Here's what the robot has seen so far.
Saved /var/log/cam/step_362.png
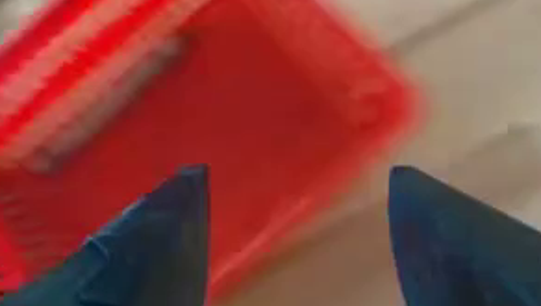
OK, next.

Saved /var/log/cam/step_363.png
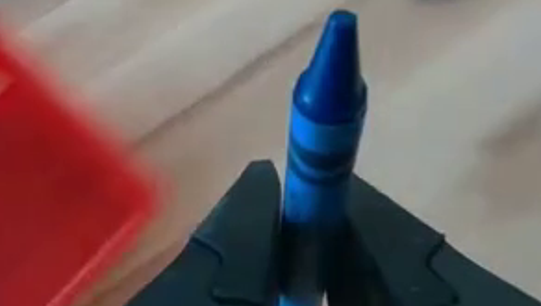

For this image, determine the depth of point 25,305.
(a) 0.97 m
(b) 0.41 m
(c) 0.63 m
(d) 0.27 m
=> (d) 0.27 m
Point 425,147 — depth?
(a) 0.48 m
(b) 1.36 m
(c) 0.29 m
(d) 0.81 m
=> (c) 0.29 m
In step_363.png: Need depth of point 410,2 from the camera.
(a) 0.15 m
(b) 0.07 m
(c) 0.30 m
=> (c) 0.30 m
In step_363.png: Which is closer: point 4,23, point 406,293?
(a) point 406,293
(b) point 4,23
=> (a) point 406,293
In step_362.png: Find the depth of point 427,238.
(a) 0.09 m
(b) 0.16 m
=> (a) 0.09 m
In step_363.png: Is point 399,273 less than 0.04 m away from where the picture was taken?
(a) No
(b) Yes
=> (a) No
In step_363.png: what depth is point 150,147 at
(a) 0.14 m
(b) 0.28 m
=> (b) 0.28 m
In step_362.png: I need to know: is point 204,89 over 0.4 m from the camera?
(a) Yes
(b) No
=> (b) No
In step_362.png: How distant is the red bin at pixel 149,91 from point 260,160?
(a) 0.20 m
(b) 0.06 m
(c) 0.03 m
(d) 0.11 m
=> (b) 0.06 m
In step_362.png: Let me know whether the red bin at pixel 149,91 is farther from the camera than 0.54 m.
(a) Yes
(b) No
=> (b) No
